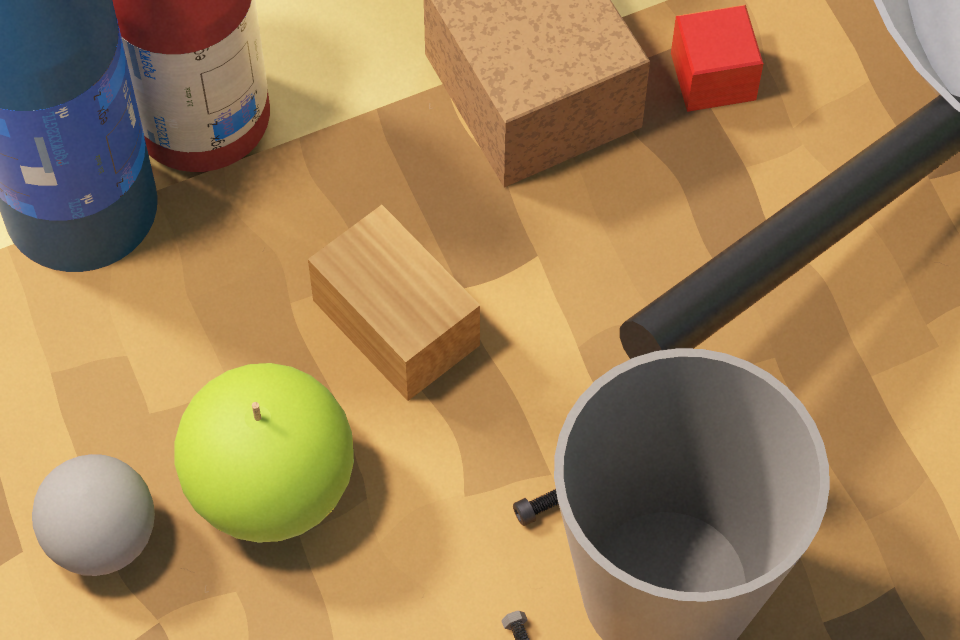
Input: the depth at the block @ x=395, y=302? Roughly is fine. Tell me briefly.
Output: About 86 cm from the camera.
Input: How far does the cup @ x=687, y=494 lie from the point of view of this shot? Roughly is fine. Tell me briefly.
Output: Its depth is about 84 cm.
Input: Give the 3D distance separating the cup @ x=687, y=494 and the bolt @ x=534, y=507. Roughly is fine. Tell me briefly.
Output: Best guess: 6 cm.
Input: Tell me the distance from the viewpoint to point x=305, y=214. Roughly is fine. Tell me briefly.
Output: It's roughly 91 cm from the lens.
